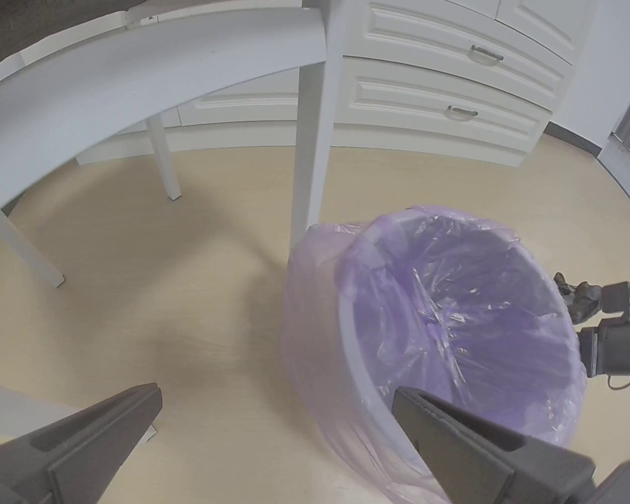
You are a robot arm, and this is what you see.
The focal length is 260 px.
Operator: Using depth, how far is pixel (122, 278) from pixel (254, 280)? Answer in meters.
Robot: 0.262
Operator: Compared with pixel (210, 346), is pixel (421, 136) closer to the camera?
Robot: nope
Operator: How far is pixel (85, 232) from me, looking through this camera? Answer in meters.
Robot: 0.456
